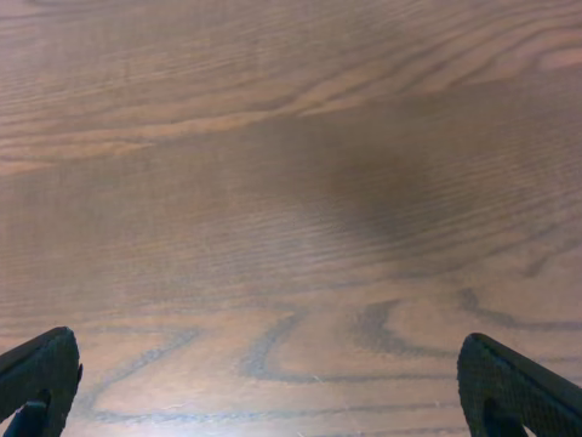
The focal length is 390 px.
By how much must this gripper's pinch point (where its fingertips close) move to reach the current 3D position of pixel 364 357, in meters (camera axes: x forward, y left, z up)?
(0.202, -0.061, -0.069)

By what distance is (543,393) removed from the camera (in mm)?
70

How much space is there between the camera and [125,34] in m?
0.421

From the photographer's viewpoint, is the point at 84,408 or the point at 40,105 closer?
the point at 84,408

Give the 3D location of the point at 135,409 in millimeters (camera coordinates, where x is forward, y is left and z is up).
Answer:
(295, 120, -147)

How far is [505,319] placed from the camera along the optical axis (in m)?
0.300

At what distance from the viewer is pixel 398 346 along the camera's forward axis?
298 mm

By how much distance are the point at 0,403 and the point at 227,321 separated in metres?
0.251

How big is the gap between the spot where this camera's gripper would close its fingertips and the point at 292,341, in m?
0.218

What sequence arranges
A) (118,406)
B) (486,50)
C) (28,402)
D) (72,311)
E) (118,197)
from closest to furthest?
(28,402)
(118,406)
(72,311)
(118,197)
(486,50)

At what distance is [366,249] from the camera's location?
0.324 m

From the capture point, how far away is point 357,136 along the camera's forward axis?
14.09 inches

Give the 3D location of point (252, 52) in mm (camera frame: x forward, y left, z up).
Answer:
(398, 39, 169)

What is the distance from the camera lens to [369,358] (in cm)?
29.7

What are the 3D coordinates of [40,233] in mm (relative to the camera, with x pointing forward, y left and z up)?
(349, 233, -14)

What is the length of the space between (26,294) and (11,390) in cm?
32.1

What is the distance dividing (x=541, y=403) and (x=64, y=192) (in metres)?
0.394

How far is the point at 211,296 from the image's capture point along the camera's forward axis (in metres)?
0.319

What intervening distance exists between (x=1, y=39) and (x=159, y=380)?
433 mm

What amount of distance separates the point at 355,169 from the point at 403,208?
0.052 metres

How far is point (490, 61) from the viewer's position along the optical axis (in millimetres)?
374

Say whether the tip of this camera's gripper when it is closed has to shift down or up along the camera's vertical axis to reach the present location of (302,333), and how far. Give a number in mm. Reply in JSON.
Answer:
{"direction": "down", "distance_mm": 54}

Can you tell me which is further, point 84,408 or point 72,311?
point 72,311

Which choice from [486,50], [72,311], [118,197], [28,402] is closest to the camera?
[28,402]

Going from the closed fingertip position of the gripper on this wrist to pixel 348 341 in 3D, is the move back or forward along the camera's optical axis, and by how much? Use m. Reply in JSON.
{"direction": "forward", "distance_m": 0.207}

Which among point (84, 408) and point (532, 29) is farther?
point (532, 29)

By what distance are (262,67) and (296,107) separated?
0.197 feet
